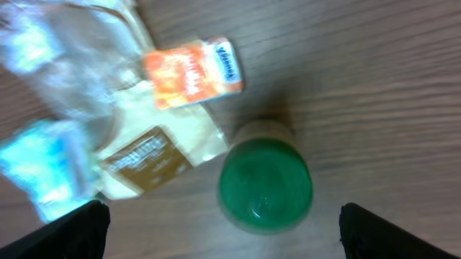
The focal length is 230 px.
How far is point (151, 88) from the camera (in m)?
0.228
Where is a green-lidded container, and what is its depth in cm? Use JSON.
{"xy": [264, 193], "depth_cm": 16.5}
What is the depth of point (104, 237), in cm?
9.4
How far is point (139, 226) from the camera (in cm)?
29.4
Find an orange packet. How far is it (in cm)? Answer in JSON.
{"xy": [192, 70], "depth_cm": 20.4}
